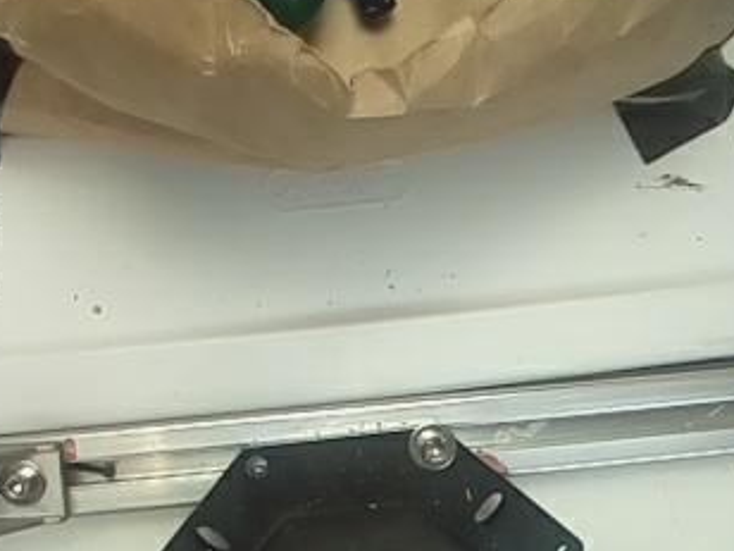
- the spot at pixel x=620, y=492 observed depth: 25.1 cm.
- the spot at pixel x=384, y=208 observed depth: 25.8 cm.
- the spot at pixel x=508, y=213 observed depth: 26.1 cm.
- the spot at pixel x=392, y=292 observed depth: 25.4 cm.
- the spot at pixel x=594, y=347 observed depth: 25.6 cm.
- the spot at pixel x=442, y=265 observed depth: 25.7 cm.
